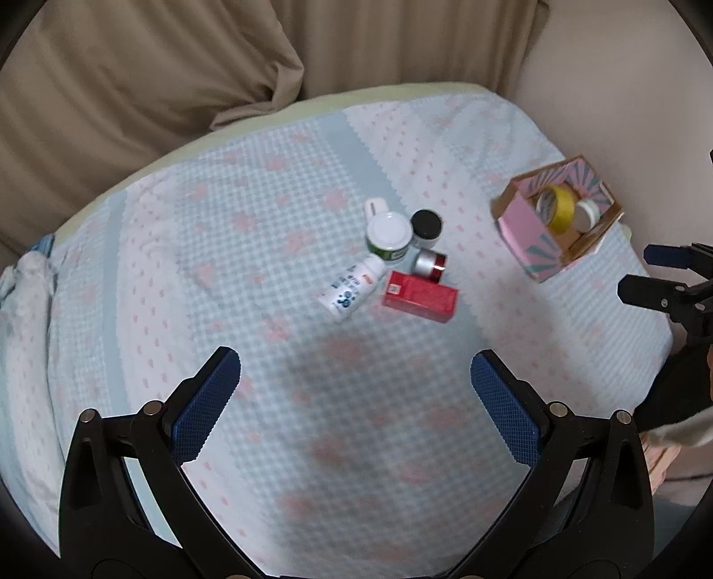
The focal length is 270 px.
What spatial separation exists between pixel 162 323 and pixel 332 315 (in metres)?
0.299

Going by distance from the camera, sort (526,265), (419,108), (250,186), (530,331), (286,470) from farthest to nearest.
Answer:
1. (419,108)
2. (250,186)
3. (526,265)
4. (530,331)
5. (286,470)

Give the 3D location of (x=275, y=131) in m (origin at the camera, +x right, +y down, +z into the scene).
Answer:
(-0.194, -0.343, 0.575)

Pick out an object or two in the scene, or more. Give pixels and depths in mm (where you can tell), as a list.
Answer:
- black-lidded jar [427,227]: 427 mm
- white-lidded jar [387,234]: 411 mm
- red jar [429,265]: 398 mm
- bed [267,249]: 446 mm
- wall [624,79]
- crumpled cloth [22,285]

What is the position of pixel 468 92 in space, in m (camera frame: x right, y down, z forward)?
(0.363, -0.592, 0.699)

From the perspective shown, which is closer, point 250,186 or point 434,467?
point 434,467

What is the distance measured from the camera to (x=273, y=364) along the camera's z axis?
36.7 centimetres

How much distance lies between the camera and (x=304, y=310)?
0.404 meters

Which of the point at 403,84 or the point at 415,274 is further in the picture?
the point at 403,84

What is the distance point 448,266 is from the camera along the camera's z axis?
0.444 m

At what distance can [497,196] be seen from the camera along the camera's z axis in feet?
1.667

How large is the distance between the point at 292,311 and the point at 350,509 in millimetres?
311

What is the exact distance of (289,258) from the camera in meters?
0.439

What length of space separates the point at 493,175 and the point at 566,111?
1.871ft

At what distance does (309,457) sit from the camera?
1.015 feet

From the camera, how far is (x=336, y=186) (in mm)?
506

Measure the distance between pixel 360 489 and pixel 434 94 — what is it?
94.2 cm

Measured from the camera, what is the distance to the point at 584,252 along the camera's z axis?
35.3 centimetres
